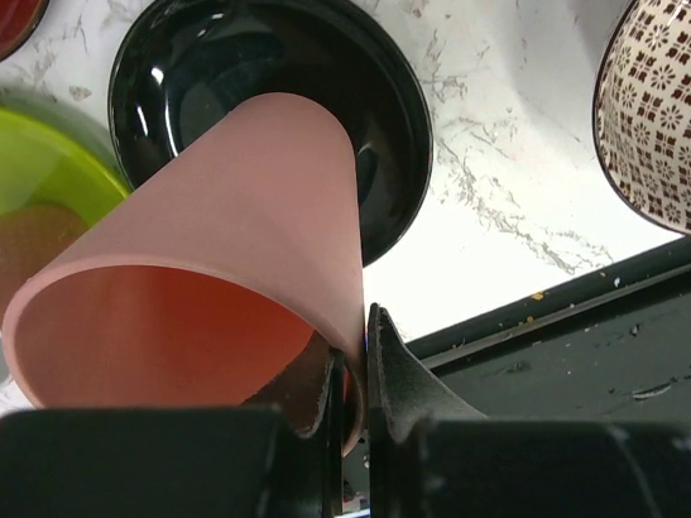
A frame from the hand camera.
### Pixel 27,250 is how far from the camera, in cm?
about 23.9 cm

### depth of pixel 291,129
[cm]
about 18.0 cm

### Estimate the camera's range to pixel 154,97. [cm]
about 22.6 cm

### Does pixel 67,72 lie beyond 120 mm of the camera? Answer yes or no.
yes

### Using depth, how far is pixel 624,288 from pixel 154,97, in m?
about 0.265 m

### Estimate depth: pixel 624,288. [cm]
about 27.3 cm

